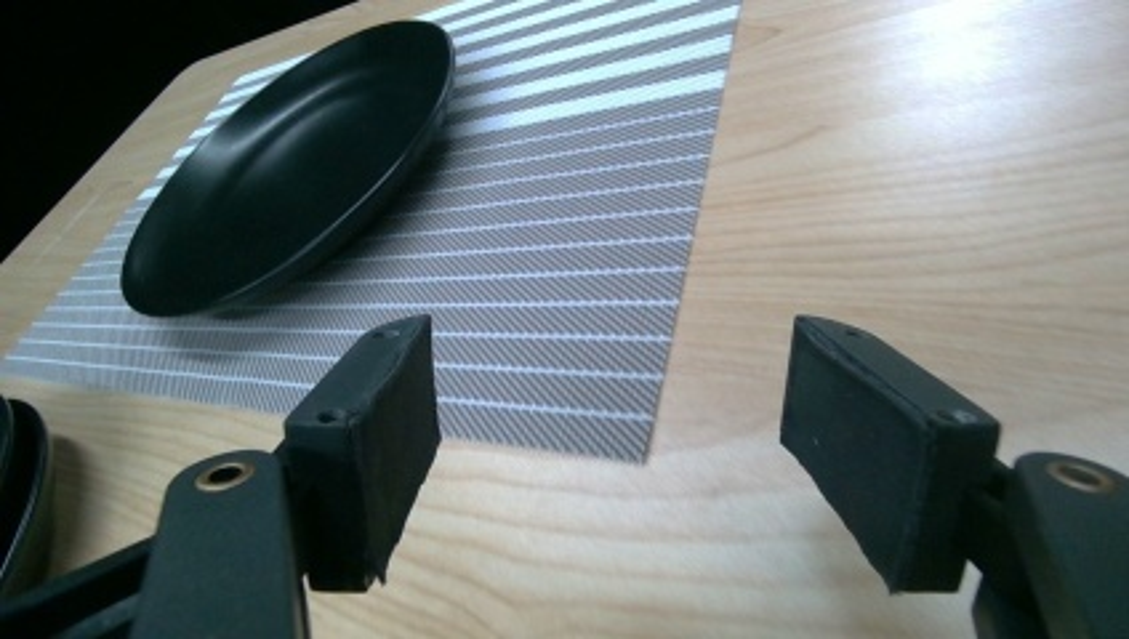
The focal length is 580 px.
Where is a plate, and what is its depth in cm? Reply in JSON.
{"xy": [296, 171], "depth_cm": 33.3}
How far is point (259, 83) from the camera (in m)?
0.478
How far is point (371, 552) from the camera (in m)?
0.073
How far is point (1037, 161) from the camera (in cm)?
15.3
